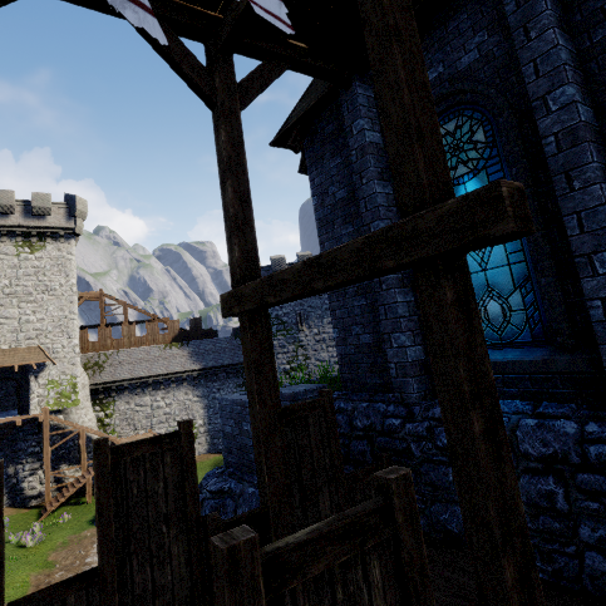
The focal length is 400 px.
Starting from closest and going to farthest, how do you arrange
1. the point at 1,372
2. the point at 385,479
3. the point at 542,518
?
the point at 385,479, the point at 542,518, the point at 1,372

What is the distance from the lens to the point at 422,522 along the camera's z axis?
634cm

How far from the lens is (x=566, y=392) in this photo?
543 centimetres

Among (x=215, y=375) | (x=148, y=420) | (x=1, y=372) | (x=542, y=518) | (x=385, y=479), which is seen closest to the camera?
(x=385, y=479)

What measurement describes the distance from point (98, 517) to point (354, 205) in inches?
257

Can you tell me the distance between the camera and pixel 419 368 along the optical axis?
6.89 metres

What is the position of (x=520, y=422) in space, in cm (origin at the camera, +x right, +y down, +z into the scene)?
(270, 147, 549)

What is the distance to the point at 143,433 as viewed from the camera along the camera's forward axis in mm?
33113

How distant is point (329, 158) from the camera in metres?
8.54

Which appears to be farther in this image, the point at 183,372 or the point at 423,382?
the point at 183,372

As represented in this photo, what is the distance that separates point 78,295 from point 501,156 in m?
36.1

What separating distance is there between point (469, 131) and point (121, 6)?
5268mm

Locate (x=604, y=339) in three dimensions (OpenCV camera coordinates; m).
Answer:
(3.20, 0.36, 4.68)

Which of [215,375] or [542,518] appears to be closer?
[542,518]

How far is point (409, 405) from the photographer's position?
7004mm

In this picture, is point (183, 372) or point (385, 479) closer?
point (385, 479)

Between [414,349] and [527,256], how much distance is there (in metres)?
2.19

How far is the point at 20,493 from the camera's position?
89.7ft

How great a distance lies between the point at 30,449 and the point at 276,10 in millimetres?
34476

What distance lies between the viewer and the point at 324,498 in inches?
227

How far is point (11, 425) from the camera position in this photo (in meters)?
28.0

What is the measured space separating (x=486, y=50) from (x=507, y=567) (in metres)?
6.22

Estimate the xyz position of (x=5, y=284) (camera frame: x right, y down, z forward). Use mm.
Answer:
(-22646, -1439, 28539)
